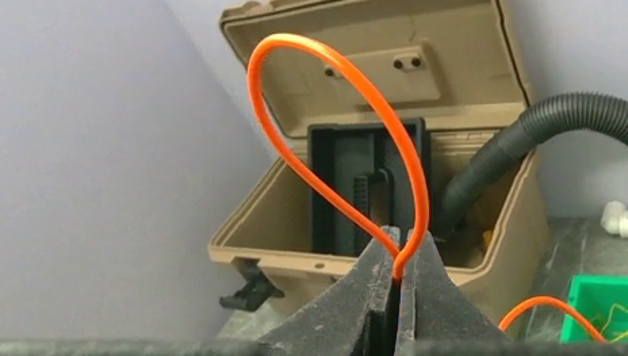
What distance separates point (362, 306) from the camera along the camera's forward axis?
0.300ft

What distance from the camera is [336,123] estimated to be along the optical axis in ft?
2.90

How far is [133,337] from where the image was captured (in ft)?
3.12

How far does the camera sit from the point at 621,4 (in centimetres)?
57.5

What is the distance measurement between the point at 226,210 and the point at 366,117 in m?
0.32

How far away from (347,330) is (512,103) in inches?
28.54

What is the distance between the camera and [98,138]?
90.8 cm

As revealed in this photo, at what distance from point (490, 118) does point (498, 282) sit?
234mm

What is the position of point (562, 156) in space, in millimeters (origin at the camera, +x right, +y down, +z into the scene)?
(340, -29, 761)

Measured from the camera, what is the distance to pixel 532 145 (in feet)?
2.23

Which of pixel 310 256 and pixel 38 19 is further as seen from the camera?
pixel 38 19

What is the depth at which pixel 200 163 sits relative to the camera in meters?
1.03

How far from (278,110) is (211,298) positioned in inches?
13.44

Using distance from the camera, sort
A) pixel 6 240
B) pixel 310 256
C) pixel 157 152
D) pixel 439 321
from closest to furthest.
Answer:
pixel 439 321
pixel 310 256
pixel 6 240
pixel 157 152

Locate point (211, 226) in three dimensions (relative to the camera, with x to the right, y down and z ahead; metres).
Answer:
(-0.168, 0.082, 1.053)

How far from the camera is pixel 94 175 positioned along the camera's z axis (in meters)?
0.90

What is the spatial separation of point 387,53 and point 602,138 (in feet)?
1.01

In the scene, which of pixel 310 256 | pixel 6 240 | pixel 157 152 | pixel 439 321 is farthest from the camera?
pixel 157 152

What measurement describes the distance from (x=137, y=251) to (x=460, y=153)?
20.10 inches

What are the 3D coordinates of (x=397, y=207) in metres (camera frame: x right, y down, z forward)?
(0.122, 0.043, 0.846)

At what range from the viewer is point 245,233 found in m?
0.92

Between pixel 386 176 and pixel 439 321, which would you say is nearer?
pixel 439 321
